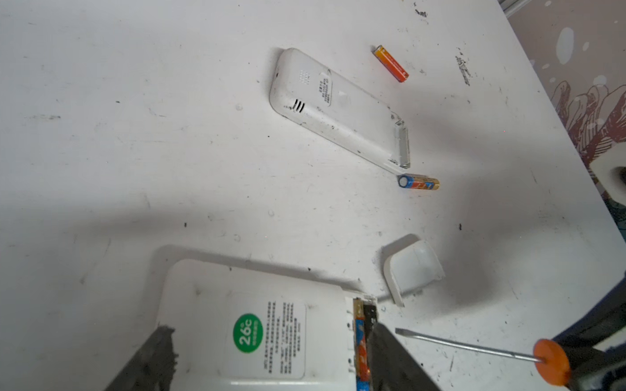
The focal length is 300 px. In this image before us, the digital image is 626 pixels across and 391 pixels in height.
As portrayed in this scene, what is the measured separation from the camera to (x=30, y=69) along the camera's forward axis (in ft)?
0.408

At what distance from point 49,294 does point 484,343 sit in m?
0.290

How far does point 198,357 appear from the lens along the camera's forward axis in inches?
4.91

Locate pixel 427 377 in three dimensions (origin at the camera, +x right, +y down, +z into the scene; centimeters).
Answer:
(2.6, 4.0, 8.0)

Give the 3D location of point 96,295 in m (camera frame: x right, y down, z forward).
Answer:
(-0.093, 0.040, 0.121)

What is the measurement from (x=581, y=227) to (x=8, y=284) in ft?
1.968

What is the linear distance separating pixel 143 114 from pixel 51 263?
8.1 cm

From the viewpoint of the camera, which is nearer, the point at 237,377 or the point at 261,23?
the point at 237,377

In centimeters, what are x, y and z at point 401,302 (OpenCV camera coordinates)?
(5.6, 6.5, 21.7)

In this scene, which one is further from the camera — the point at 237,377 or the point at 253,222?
the point at 253,222

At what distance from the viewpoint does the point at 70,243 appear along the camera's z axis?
119mm

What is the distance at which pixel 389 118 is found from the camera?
10.26 inches

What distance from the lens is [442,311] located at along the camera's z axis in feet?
0.817

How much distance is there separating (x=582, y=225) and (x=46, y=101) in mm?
605

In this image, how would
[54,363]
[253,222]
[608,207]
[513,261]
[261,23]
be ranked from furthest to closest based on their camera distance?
[608,207] > [513,261] > [261,23] > [253,222] > [54,363]

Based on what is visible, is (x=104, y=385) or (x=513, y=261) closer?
(x=104, y=385)

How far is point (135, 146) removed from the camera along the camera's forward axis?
0.145 metres

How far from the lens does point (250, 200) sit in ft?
0.584

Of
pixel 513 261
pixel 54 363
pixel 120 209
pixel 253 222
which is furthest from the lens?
pixel 513 261

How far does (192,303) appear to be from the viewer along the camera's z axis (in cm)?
12.8

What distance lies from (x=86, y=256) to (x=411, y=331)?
201mm

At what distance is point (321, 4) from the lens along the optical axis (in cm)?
28.6
